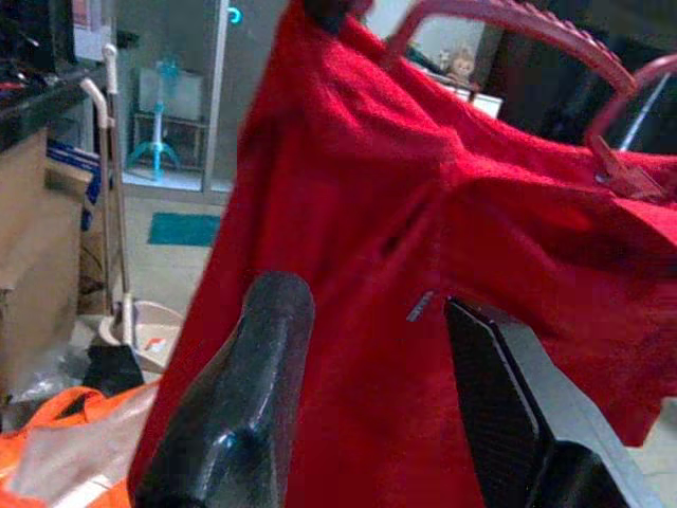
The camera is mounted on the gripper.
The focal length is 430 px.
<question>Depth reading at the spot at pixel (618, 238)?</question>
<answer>Approx. 18.0 centimetres.</answer>
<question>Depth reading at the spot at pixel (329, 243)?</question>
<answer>Approx. 14.4 centimetres.</answer>
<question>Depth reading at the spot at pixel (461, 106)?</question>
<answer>Approx. 16.0 centimetres.</answer>
